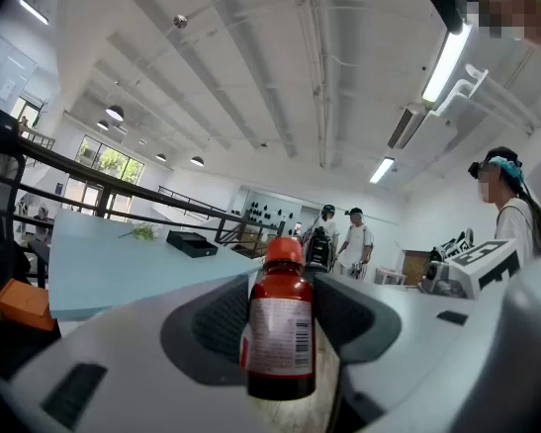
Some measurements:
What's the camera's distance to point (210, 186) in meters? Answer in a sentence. Point (210, 186) sits about 5.94 m away.
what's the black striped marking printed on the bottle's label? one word Barcode
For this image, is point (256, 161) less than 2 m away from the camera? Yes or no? No.
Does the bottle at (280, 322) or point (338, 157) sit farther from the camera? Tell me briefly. Point (338, 157), by depth.
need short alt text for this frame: Gripper camera view of a bottle in a bright workshop
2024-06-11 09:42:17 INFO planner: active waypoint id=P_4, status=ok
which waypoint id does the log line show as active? P_4
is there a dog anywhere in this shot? No, there's no dog in view.
